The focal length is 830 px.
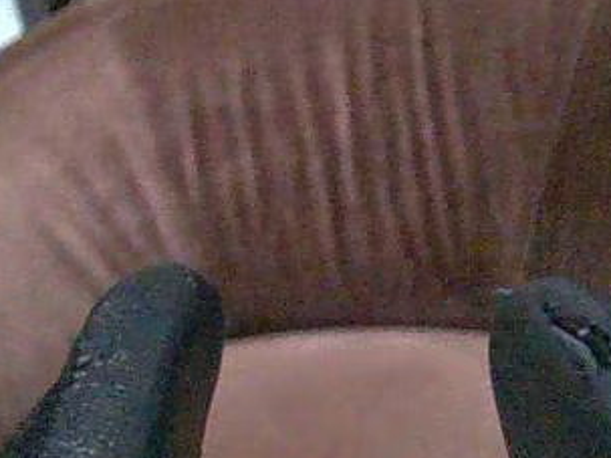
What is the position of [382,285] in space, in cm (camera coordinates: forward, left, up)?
(80.8, -7.5, -5.7)

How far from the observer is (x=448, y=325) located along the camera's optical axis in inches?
32.15

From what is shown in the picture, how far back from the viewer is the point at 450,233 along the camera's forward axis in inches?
30.37

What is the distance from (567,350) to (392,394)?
658mm

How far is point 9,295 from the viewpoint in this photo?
701 mm

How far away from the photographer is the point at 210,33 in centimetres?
78.8

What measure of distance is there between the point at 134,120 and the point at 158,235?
0.367 feet

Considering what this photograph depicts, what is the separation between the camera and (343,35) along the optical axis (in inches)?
30.47

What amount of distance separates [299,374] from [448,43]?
0.337 m

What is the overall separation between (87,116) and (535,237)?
16.78 inches

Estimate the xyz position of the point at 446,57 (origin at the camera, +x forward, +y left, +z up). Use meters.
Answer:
(0.749, -0.128, 0.155)

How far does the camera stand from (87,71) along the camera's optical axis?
77.1 cm

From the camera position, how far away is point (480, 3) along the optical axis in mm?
741

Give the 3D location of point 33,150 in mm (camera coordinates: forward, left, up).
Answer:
(732, 245, 70)

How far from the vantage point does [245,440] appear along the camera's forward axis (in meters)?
0.689

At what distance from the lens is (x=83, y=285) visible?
75.2cm

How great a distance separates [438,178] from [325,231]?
0.120 m

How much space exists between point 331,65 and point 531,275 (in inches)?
10.64
